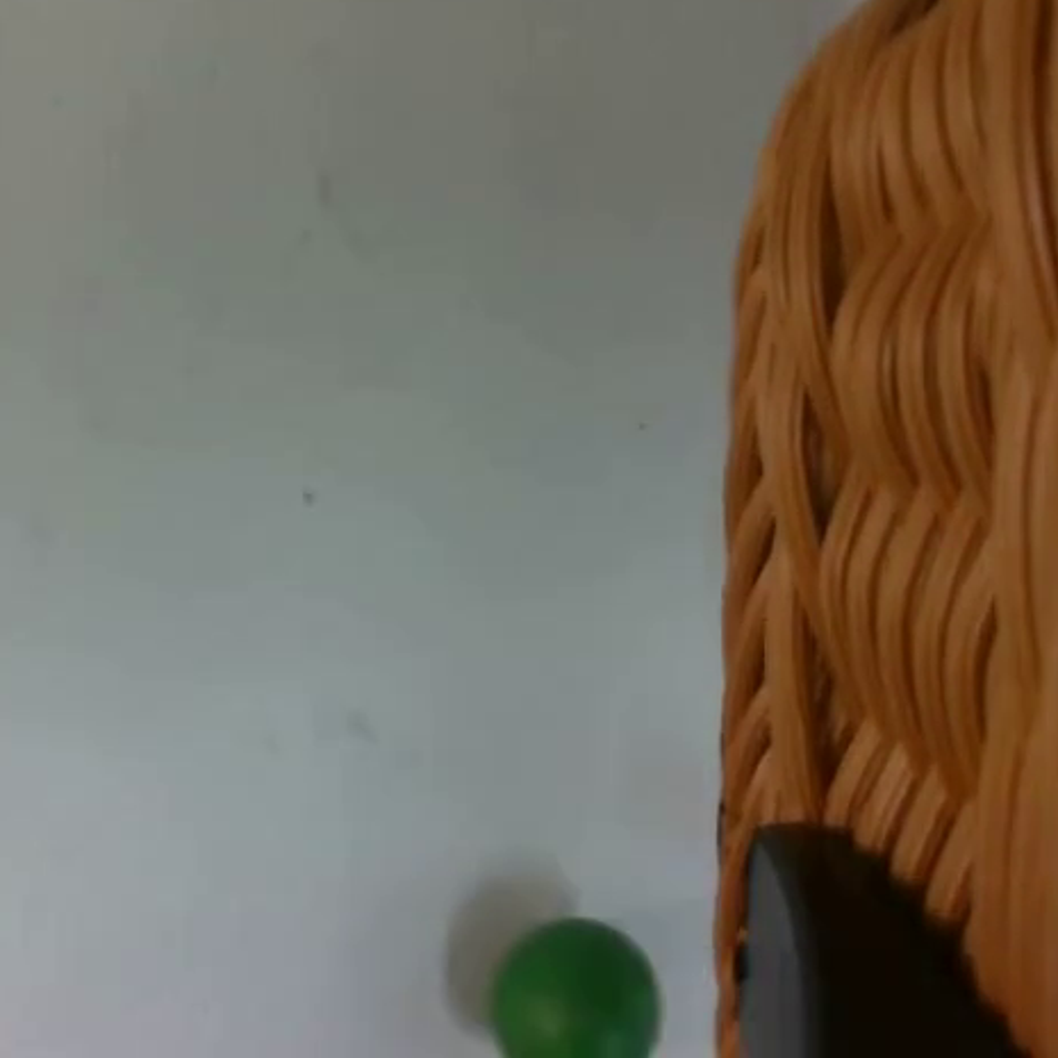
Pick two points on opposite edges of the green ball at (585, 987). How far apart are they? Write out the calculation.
True span ≈ 4.3 cm
Opposite edges: (492, 987), (658, 987)
Span in pixels = 658 − 492 = 166 px
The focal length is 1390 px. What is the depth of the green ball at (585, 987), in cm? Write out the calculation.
Depth = focal length × true span / span in pixels = 1390 × 4.3 / 166 = 36.0 cm
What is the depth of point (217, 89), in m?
0.307
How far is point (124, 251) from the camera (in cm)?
30.1
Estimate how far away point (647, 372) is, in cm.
38.0
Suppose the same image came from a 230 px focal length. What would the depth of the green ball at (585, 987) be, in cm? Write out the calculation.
Depth = focal length × true span / span in pixels = 230 × 4.3 / 166 = 6.0 cm
